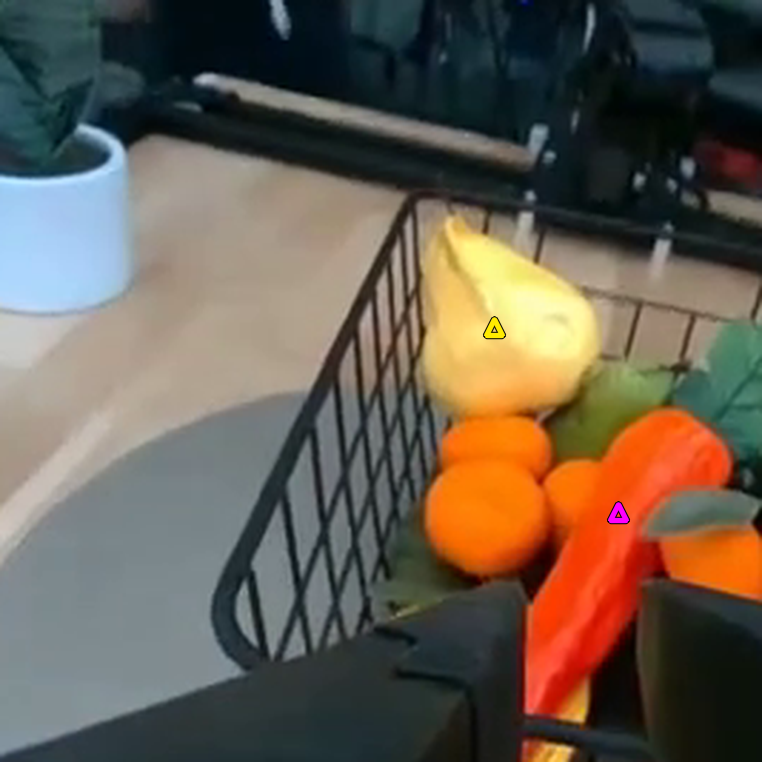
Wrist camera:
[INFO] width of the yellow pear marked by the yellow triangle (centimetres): 7.0
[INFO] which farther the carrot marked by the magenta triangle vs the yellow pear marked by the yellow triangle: yellow pear
